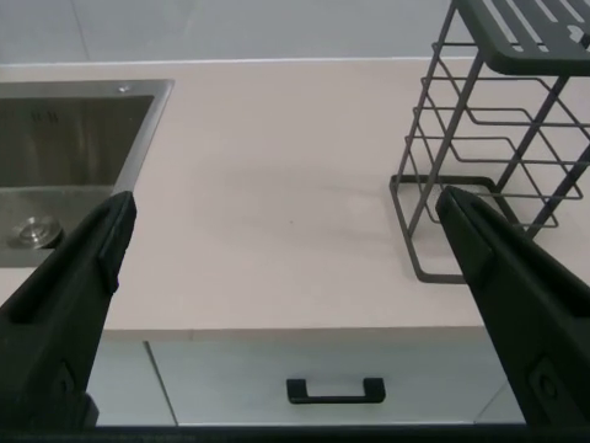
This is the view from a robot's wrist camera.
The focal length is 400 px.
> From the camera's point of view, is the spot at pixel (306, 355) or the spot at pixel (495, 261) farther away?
spot at pixel (306, 355)
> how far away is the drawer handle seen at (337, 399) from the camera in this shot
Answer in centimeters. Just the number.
40.5
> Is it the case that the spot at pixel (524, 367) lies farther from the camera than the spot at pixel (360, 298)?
No
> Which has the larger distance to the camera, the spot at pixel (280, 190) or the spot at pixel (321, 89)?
spot at pixel (321, 89)
